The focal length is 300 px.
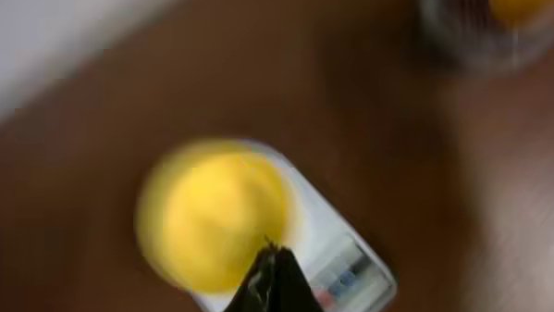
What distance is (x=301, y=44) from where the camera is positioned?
37.1 cm

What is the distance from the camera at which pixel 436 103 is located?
13.04 inches

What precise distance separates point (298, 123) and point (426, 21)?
0.583 feet

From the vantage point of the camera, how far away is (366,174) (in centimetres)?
31.8

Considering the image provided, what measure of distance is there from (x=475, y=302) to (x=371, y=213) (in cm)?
12.3

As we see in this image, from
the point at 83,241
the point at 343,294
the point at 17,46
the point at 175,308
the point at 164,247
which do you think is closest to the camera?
the point at 164,247

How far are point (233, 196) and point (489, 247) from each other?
25.3 centimetres

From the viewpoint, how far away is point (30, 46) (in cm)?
38.5

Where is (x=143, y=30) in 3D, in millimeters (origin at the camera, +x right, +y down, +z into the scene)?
(-178, -168, 402)

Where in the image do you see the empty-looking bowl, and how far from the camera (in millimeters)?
[216, 217], 280 millimeters

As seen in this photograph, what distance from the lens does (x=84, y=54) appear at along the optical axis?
401 mm

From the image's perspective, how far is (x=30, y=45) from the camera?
15.14 inches

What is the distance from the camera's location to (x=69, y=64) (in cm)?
39.9

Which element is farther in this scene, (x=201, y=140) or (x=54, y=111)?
(x=54, y=111)

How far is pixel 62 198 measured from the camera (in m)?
0.348

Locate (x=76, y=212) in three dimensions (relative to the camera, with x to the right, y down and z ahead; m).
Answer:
(-0.228, 0.064, 0.342)

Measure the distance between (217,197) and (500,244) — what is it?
0.911 feet
